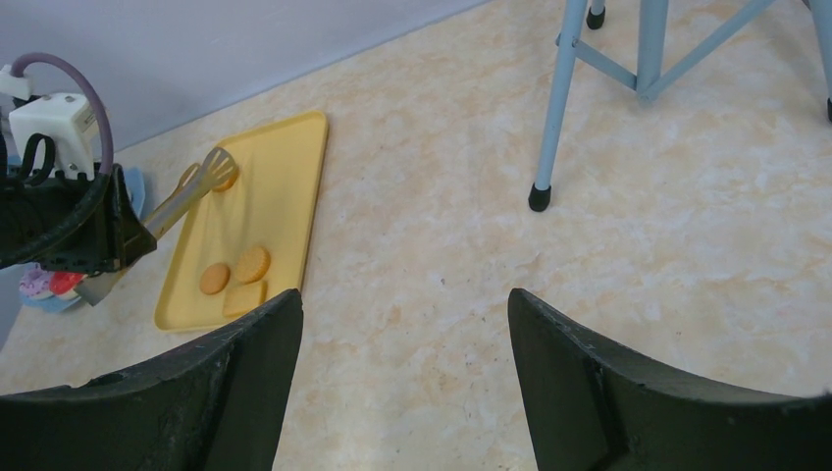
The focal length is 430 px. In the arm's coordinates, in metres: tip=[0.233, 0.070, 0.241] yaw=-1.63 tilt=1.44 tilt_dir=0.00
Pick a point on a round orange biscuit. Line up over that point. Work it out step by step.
Round orange biscuit: at (255, 259)
Where the gripper would land: (526, 409)
Gap right in the picture ≈ -0.292 m
Gap up in the picture ≈ 0.186 m
Picture right, in the arm's axes = (cos(yaw), sin(yaw)) = (cos(-1.63), sin(-1.63)) = (-0.059, -0.998)
Picture up, in the arm's axes = (-sin(yaw), cos(yaw)) = (0.998, -0.059)
Move = gap right * picture right + gap up * picture up = -0.292 * (-0.059, -0.998) + 0.186 * (0.998, -0.059) = (0.203, 0.280) m
New position = tip + move = (0.233, 0.070) + (0.203, 0.280) = (0.436, 0.350) m
Length of the move = sqrt(0.203^2 + 0.280^2) = 0.346 m
Lined up before the move (within 0.02 m)? 0.346 >= 0.02, so no
